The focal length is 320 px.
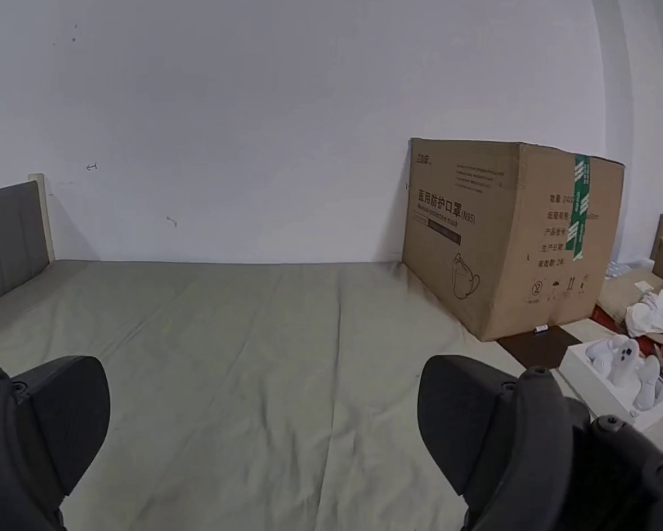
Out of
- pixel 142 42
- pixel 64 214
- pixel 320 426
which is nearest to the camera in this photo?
pixel 320 426

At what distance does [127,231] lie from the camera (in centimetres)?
105.6

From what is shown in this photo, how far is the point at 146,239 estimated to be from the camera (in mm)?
1083

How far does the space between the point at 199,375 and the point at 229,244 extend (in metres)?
0.660

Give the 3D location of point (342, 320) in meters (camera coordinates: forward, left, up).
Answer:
(0.856, -0.033, -0.149)

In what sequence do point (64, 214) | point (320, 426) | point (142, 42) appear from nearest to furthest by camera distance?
point (320, 426) < point (142, 42) < point (64, 214)

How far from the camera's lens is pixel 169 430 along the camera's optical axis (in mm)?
446

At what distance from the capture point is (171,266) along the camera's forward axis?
1.083 metres

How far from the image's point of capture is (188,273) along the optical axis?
1.043m

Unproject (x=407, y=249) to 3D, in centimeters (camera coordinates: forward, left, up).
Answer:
(126.7, -30.8, 5.7)

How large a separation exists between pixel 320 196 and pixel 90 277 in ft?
2.963

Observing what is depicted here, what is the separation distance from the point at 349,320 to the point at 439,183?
529 millimetres

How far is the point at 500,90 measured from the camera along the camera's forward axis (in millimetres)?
1120

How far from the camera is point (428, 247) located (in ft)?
3.583

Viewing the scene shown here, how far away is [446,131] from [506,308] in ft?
2.434

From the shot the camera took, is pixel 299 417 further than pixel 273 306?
No

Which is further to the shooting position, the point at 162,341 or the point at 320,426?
the point at 162,341

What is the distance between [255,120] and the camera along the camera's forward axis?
1010 millimetres

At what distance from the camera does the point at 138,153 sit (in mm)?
961

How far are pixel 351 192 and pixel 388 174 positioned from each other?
161 millimetres

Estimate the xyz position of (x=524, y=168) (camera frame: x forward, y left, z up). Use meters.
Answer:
(0.634, -0.454, 0.197)

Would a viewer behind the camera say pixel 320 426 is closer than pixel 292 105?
Yes

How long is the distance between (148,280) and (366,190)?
0.856m
